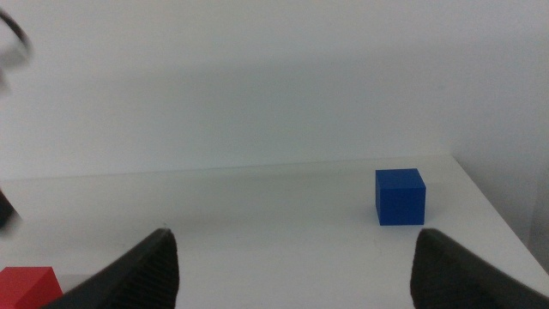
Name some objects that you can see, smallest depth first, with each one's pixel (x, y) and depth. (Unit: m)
1. red cube: [21, 287], 0.337 m
2. blue cube: [401, 194], 0.444 m

